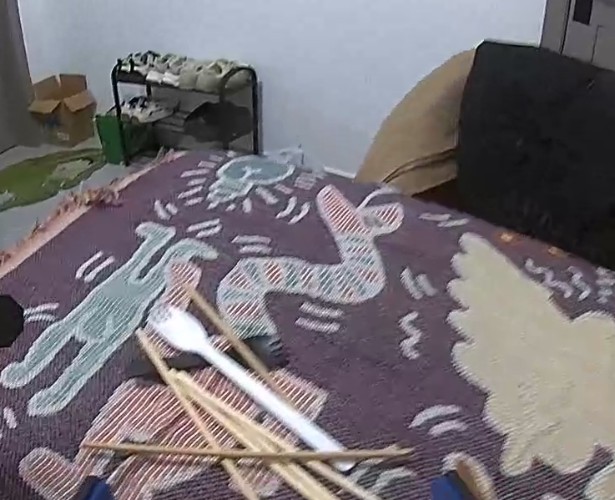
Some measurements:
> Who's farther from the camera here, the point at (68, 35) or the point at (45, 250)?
The point at (68, 35) is further away.
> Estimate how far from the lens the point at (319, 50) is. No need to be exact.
The depth is 1765 mm.
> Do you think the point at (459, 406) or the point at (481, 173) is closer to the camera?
Going with the point at (459, 406).
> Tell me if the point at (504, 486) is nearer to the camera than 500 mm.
yes
